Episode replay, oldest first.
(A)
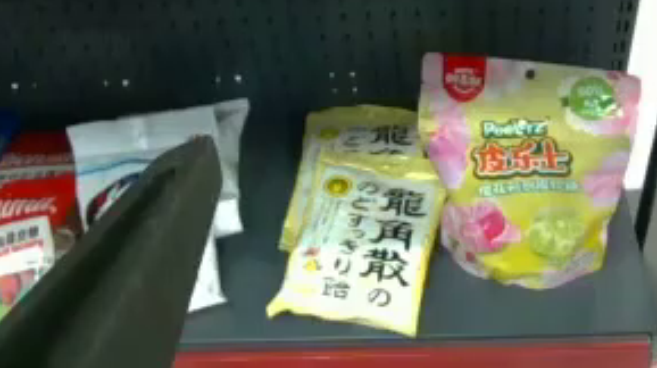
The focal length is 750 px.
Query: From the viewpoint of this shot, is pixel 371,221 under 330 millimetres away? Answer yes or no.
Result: no
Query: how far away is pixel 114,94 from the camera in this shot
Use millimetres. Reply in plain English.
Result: From the look of it, pixel 114,94 is 870 millimetres from the camera.
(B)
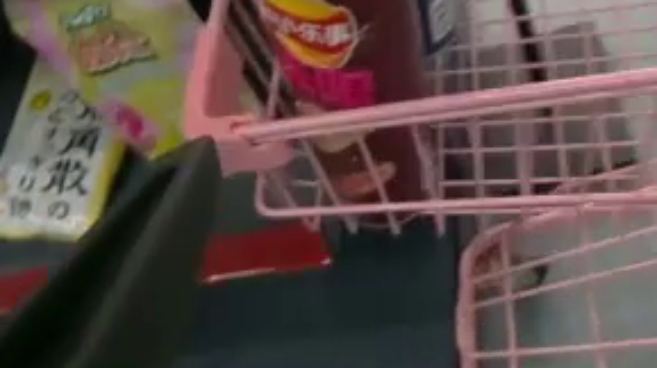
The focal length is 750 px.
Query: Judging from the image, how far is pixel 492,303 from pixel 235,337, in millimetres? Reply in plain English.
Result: Pixel 235,337 lies at a distance from pixel 492,303 of about 359 millimetres.
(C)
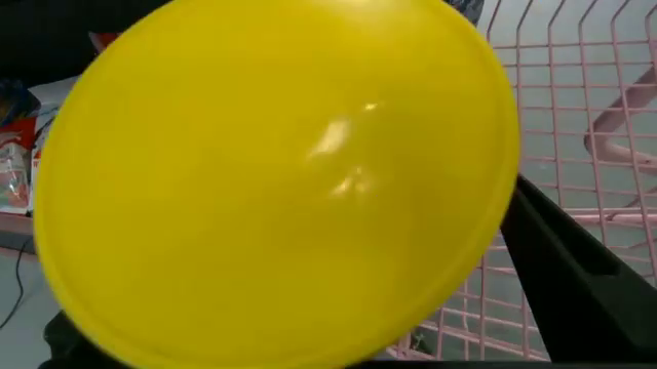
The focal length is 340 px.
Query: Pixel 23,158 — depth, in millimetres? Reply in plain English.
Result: Pixel 23,158 appears at a camera distance of 573 millimetres.
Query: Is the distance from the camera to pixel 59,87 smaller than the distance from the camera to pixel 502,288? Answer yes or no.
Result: yes
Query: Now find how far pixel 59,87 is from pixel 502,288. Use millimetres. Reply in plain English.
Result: As the crow flies, pixel 502,288 to pixel 59,87 is 999 millimetres.
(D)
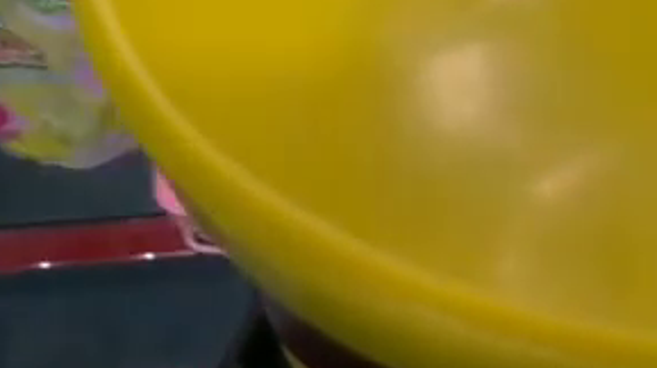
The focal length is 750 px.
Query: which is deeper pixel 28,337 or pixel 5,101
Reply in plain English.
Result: Between pixel 5,101 and pixel 28,337, the one that lies farther from the camera is pixel 28,337.
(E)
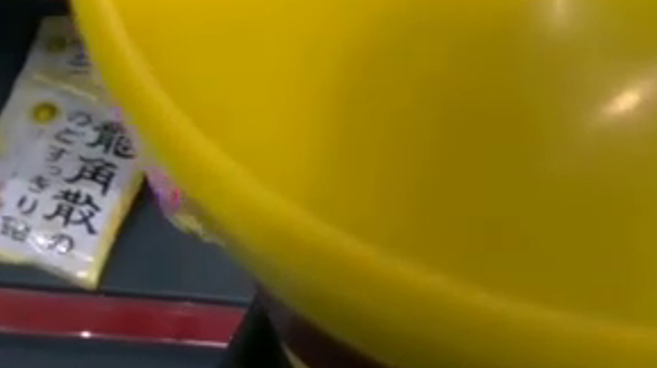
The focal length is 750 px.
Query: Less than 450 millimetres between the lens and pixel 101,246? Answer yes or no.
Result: no
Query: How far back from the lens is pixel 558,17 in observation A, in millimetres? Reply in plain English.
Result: From the lens, pixel 558,17 in observation A is about 726 millimetres away.
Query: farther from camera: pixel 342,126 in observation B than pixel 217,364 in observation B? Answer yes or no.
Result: no
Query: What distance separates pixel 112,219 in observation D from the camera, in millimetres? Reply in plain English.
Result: From the look of it, pixel 112,219 in observation D is 694 millimetres from the camera.
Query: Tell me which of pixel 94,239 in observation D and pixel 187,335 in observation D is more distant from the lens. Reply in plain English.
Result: Between pixel 94,239 in observation D and pixel 187,335 in observation D, the object deeper in the scene is pixel 187,335 in observation D.
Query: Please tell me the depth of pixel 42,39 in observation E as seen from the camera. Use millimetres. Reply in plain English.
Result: Pixel 42,39 in observation E sits 785 millimetres from the camera.
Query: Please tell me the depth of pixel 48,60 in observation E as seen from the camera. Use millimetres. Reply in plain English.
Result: Looking through the camera, pixel 48,60 in observation E is about 766 millimetres away.
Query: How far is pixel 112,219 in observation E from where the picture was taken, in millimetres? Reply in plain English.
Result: The distance between the lens and pixel 112,219 in observation E is 680 millimetres.
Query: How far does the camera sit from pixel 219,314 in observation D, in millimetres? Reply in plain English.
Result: The depth of pixel 219,314 in observation D is 1063 millimetres.
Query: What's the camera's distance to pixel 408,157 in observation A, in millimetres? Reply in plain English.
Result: The range from the camera to pixel 408,157 in observation A is 760 millimetres.
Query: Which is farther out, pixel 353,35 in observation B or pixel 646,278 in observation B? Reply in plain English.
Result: For pixel 353,35 in observation B versus pixel 646,278 in observation B, the deeper object is pixel 646,278 in observation B.
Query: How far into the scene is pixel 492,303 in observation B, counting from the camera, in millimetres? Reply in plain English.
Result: The camera's distance to pixel 492,303 in observation B comes out to 947 millimetres.
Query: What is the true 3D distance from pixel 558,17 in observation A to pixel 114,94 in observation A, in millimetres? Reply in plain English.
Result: The real-world distance between pixel 558,17 in observation A and pixel 114,94 in observation A is approximately 487 millimetres.
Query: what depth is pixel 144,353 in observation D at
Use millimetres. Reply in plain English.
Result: The camera is separated from pixel 144,353 in observation D by 1054 millimetres.
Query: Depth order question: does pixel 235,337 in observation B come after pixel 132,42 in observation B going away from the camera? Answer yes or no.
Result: yes
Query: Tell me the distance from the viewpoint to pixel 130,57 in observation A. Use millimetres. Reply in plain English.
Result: From the look of it, pixel 130,57 in observation A is 833 millimetres from the camera.
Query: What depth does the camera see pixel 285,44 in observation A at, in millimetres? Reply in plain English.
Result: The camera sees pixel 285,44 in observation A at a depth of 795 millimetres.
